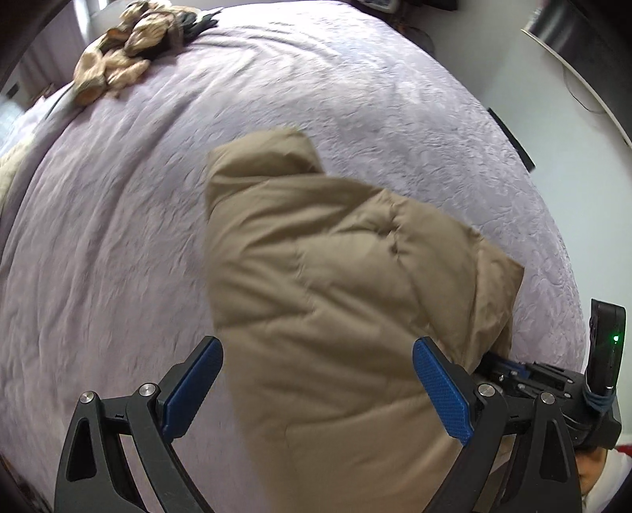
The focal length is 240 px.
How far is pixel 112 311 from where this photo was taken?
20.8cm

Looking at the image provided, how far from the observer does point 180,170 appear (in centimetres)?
30.8

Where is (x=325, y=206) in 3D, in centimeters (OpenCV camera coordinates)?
(0.7, -3.6, 17.5)

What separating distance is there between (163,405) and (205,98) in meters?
0.50

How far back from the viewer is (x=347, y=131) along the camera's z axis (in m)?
0.36

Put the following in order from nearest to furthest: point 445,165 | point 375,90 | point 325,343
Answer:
point 325,343 < point 445,165 < point 375,90

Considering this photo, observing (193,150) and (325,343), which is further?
(193,150)

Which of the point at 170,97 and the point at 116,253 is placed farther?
the point at 170,97

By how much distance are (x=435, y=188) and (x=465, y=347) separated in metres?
0.26

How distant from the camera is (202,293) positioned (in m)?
0.23

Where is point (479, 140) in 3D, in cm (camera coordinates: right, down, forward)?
(33.4, -24.6, 38.4)

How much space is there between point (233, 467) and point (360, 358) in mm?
202

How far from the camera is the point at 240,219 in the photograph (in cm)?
17.0

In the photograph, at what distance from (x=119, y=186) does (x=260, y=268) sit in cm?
32.6

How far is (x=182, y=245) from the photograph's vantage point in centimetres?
25.2

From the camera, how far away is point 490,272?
0.568 feet

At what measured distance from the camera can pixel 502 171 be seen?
35.8 centimetres

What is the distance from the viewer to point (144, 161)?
0.31 metres

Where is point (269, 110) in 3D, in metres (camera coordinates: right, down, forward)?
(-0.078, -0.247, 0.360)

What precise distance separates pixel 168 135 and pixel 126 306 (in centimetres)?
29.5

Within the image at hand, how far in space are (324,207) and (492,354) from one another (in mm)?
219

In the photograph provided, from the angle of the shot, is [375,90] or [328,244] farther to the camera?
[375,90]

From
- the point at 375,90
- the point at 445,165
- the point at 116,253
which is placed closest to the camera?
the point at 116,253
